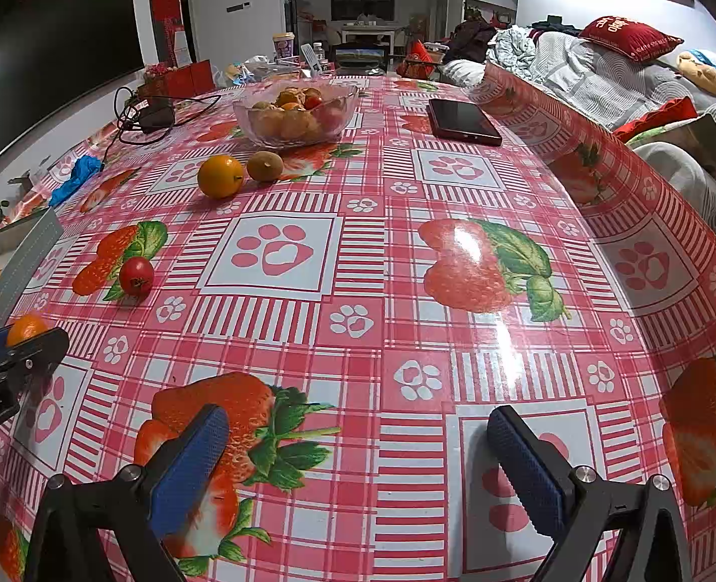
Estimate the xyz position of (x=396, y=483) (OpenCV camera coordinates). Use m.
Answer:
(0.014, 0.067, 0.093)

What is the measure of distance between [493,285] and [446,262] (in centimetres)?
2.8

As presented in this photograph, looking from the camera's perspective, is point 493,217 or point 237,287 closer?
point 237,287

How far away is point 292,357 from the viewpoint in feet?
0.42

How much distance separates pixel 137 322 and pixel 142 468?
0.10m

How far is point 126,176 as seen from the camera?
10.92 inches

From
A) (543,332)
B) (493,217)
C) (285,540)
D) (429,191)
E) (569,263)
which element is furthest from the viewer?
(429,191)

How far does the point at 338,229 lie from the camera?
0.18 m

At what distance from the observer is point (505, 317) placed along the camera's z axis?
0.14m

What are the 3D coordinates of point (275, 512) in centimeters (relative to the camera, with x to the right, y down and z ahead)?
(-2.9, 7.6, 8.4)

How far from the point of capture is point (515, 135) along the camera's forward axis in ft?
1.05

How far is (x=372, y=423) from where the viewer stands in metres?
0.11

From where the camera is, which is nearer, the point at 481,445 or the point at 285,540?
the point at 285,540

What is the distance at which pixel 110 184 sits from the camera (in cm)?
27.2

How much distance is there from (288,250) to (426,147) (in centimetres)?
18.9

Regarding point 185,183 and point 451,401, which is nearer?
point 451,401

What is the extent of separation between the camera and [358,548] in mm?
77

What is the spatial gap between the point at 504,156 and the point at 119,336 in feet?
1.16

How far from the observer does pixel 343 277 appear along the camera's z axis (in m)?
0.16

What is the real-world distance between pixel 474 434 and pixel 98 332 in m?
0.20

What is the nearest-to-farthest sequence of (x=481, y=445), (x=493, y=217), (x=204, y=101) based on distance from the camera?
(x=481, y=445) < (x=493, y=217) < (x=204, y=101)

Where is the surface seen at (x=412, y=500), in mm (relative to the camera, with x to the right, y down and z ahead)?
(19, 72, 88)

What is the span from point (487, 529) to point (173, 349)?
0.15 meters
